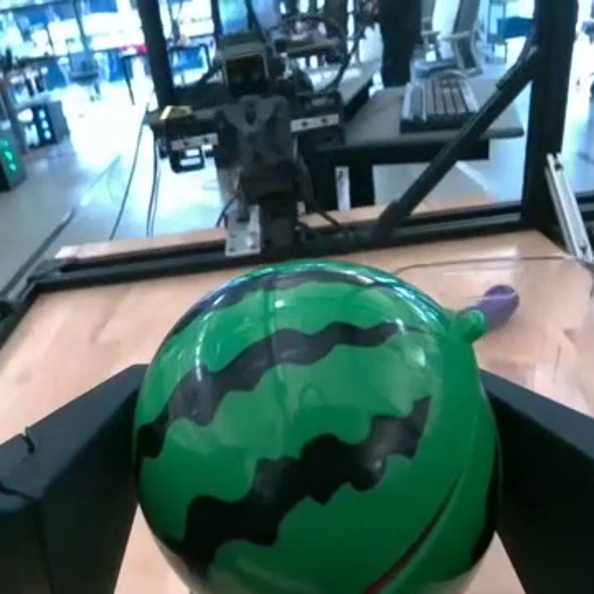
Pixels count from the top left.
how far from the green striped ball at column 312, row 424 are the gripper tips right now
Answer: approx 41 millimeters
